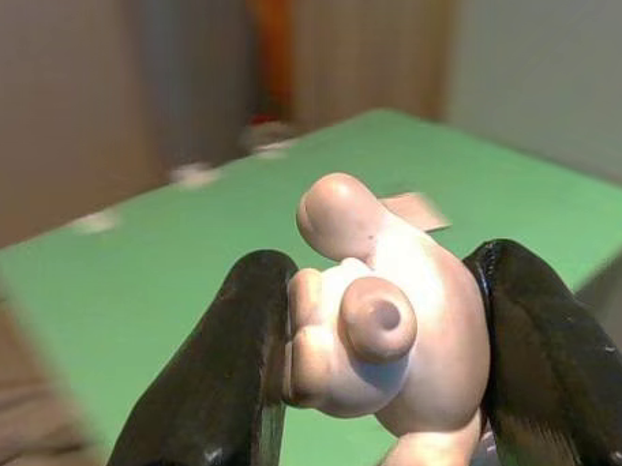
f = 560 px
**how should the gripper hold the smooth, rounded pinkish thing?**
gently but firmly, without squashing it

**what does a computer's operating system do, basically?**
manages the hardware and runs programs

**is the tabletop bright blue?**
no, the tabletop is green.

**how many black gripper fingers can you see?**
two

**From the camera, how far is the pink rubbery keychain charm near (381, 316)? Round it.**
Its depth is about 3 in.

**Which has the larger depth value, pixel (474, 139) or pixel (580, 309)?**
Farther: pixel (474, 139)

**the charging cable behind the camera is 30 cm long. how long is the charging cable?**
the charging cable is 30 cm long.

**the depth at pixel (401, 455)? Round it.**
The camera is 3 in from pixel (401, 455).

